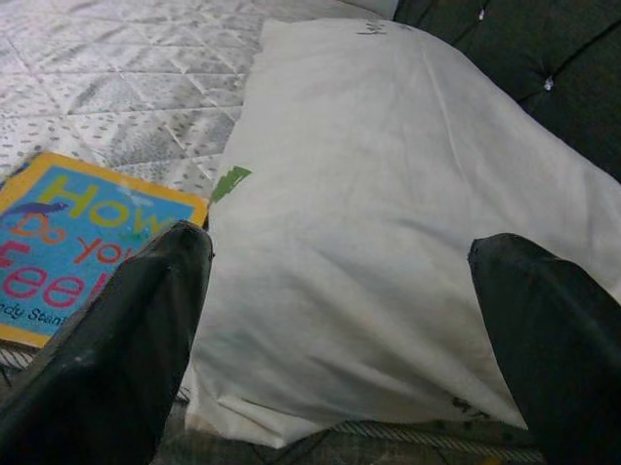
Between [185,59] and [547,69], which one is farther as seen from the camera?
[185,59]

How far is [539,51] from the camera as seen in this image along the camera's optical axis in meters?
0.48

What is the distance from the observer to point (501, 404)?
0.734ft

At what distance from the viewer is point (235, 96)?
0.60m

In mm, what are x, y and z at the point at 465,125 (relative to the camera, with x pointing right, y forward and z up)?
(116, 298, 81)

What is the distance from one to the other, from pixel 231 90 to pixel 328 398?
50.5 centimetres

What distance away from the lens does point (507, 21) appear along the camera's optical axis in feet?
1.87

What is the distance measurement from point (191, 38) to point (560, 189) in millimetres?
671

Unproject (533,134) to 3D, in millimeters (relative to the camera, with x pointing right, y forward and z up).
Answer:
(170, 303, 75)

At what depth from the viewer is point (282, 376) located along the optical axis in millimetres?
240

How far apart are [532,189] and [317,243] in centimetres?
14.8

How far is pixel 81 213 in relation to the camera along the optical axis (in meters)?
0.34

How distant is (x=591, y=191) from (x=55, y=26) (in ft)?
2.34

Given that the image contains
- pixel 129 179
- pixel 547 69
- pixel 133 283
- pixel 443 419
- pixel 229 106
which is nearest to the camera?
pixel 133 283

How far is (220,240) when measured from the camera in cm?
25.8

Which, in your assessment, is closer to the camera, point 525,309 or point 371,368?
point 525,309

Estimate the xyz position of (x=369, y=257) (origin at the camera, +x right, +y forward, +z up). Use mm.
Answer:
(33, 225, -14)

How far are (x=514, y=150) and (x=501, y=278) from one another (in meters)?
0.23

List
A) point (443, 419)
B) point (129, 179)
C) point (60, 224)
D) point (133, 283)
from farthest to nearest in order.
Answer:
point (129, 179) → point (60, 224) → point (443, 419) → point (133, 283)

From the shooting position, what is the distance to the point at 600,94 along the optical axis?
14.93 inches

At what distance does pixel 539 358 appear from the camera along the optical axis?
7.4cm

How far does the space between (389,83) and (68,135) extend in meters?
0.34

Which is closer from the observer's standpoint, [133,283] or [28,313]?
[133,283]
